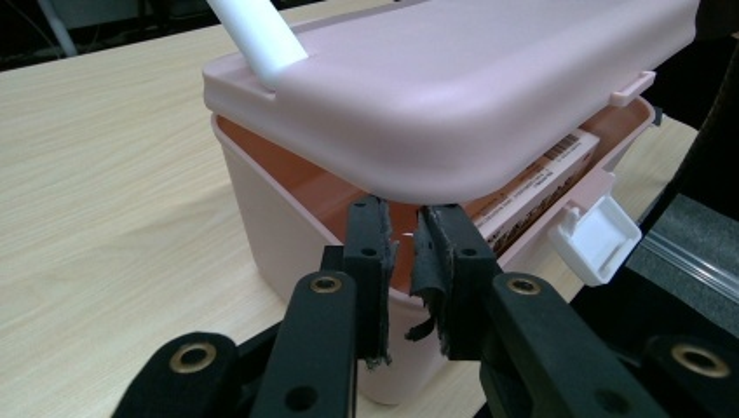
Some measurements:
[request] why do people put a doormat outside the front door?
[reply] So people can wipe dirt and water off their shoes before going inside.
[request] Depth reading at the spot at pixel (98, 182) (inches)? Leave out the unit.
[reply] 12.9
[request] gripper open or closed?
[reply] It's nearly closed, with just a narrow gap between the fingers.
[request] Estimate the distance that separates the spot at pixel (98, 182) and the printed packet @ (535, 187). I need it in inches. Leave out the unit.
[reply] 13.8
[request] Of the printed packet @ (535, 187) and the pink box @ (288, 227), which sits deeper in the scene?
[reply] printed packet
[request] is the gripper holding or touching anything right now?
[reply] It doesn't seem to be holding anything, though its fingertips are right by the front edge of the pink box and may be touching it.
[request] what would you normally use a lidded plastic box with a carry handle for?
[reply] It's normally used to store small items and carry them around.
